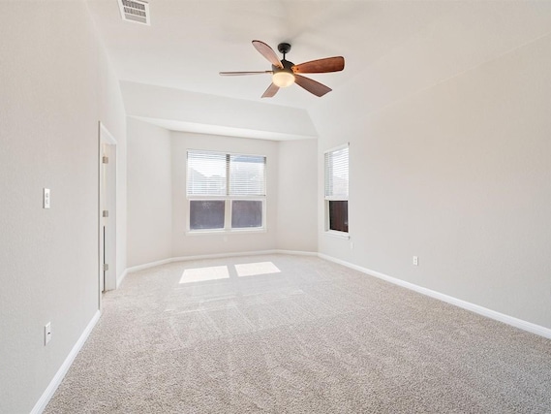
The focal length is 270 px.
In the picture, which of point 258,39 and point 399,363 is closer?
point 399,363

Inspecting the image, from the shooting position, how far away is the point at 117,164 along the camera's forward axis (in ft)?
12.7

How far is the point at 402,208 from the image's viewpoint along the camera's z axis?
373cm

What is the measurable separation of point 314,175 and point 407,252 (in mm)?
2748

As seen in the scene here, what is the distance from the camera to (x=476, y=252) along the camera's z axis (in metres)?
2.80

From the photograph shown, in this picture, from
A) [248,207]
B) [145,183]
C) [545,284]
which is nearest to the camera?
[545,284]

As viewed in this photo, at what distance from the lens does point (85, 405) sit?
1629 mm

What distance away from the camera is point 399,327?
8.26ft

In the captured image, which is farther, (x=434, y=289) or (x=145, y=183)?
(x=145, y=183)

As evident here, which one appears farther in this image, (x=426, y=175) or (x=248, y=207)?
(x=248, y=207)

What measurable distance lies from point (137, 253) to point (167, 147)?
2039mm

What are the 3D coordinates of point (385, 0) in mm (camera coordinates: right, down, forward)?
(992, -1846, 2405)

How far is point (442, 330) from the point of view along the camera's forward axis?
2.44 m

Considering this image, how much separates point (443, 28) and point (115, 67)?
3889 mm

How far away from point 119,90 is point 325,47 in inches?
117

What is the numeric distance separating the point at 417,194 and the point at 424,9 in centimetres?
201

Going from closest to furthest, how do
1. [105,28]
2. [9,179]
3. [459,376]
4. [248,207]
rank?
[9,179] → [459,376] → [105,28] → [248,207]

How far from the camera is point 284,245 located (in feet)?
20.4

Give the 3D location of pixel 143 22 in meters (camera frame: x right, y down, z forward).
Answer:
(-1.30, -1.83, 2.78)

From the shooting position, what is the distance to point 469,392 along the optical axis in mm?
1632

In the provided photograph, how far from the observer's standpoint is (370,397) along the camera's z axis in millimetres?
1616

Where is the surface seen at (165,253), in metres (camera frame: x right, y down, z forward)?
(-2.11, 0.89, 5.35)

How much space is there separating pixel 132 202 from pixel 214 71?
2.52 metres
